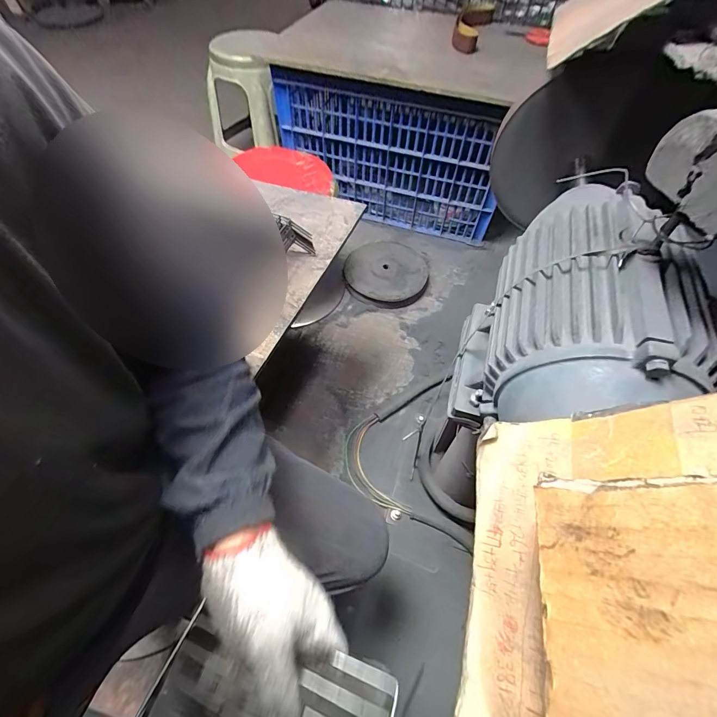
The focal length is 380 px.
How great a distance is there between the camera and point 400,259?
4.432 feet

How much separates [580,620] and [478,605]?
0.250 feet

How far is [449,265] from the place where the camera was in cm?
140.3

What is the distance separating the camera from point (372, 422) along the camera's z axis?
40.38 inches

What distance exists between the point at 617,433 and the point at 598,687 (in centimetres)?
11.1

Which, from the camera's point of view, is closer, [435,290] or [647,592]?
[647,592]

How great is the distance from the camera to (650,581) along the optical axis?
0.385 feet

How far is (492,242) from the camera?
148.4cm

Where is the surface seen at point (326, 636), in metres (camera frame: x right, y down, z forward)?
(-0.026, 0.225, 0.304)

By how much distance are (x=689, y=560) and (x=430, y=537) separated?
0.819 m

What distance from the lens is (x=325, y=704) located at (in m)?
0.290

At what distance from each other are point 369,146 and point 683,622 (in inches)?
56.81

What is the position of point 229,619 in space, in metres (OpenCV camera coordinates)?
(-0.095, 0.192, 0.276)

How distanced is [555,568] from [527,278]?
0.328 meters

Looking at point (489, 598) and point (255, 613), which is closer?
point (489, 598)

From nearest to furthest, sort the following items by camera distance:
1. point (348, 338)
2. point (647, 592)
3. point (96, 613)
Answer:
point (647, 592) → point (96, 613) → point (348, 338)

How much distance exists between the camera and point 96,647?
14.31 inches

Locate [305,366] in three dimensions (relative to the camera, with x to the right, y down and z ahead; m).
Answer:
(-0.156, 0.023, 1.104)

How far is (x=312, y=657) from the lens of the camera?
29.8cm

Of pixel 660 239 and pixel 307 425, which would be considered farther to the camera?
pixel 307 425

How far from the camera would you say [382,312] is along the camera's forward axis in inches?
48.78

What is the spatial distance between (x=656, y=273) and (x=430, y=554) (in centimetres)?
72.8

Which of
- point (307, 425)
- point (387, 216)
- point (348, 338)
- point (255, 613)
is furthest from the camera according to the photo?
point (387, 216)
